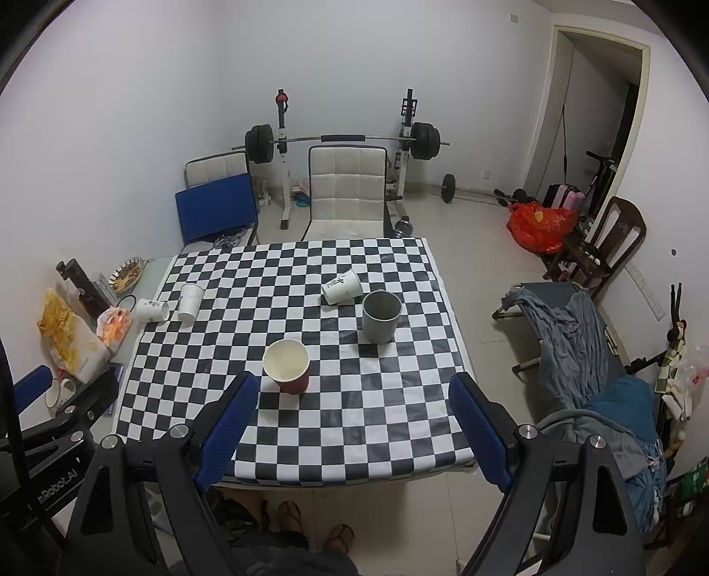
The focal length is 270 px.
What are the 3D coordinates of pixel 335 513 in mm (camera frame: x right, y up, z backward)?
(-73, -914, -912)

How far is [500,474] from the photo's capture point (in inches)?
2.68

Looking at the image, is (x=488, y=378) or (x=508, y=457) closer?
(x=508, y=457)

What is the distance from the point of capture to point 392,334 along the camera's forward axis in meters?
0.627

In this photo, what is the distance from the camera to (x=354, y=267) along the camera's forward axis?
2.669 feet

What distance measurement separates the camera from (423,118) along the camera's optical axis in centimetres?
205.8

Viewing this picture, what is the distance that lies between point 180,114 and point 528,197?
3224 millimetres

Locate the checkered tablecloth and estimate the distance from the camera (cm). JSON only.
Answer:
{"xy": [355, 421], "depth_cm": 52.4}

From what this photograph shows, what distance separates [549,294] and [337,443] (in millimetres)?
1599

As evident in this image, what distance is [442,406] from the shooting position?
0.542 metres

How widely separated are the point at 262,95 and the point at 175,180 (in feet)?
3.983

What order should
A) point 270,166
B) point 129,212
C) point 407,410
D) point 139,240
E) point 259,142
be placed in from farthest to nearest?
point 270,166, point 259,142, point 139,240, point 129,212, point 407,410

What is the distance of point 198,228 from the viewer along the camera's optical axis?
1.365m

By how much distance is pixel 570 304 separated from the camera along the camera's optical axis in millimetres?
1355

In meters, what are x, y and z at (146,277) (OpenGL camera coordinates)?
(-0.748, 0.086, -0.785)

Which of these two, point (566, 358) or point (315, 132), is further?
point (315, 132)

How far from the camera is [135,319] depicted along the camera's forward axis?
663 mm

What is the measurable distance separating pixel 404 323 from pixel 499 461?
621 millimetres
